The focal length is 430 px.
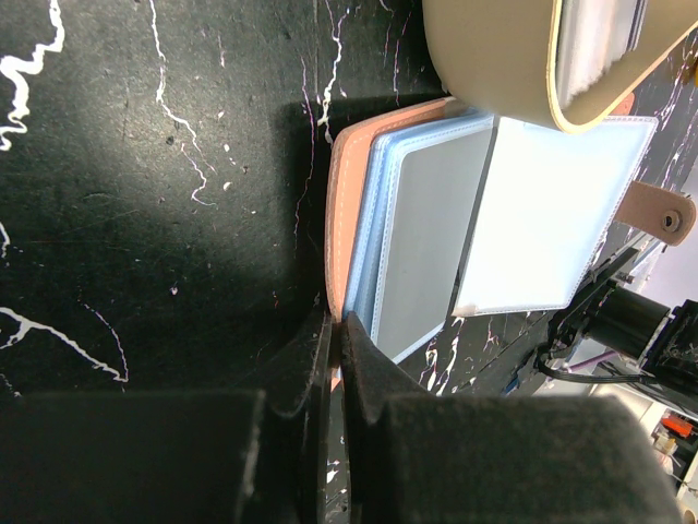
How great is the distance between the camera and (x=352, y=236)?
0.405 ft

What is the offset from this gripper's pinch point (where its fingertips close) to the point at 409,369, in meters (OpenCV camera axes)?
(0.037, 0.035, 0.071)

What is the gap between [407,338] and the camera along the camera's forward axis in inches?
6.72

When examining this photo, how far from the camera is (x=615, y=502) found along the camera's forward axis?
1.13 inches

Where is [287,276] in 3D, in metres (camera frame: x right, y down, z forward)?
(-0.017, 0.004, 0.132)

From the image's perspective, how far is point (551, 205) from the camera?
0.173 meters

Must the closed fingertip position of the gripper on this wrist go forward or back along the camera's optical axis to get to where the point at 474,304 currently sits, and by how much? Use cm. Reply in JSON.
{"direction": "forward", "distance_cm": 5.0}

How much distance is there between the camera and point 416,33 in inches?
4.92

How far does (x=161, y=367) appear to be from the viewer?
0.376 ft

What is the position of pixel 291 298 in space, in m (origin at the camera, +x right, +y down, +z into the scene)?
(-0.016, 0.011, 0.137)

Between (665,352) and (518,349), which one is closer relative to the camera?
(518,349)

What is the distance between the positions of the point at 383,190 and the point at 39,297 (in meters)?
0.084

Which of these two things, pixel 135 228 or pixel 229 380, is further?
pixel 229 380

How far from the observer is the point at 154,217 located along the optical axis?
0.096 meters

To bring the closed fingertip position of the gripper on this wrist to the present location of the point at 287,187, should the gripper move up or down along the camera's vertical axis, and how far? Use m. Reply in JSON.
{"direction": "up", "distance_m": 0.040}

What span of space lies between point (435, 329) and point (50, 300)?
5.70 inches

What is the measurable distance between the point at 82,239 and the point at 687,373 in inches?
17.94

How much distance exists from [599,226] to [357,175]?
0.129 meters

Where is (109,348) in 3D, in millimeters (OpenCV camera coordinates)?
(-56, 20, 102)

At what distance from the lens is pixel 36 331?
0.089 m

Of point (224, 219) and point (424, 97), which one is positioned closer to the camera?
point (224, 219)

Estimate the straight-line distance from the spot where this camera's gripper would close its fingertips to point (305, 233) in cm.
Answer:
3.6

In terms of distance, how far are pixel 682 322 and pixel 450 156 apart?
38.5 cm

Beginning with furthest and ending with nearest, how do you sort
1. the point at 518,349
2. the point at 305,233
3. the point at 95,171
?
the point at 518,349
the point at 305,233
the point at 95,171

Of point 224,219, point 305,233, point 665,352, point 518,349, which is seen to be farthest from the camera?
point 665,352

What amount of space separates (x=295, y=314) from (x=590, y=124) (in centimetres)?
10.6

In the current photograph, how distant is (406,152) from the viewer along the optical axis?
0.381 ft
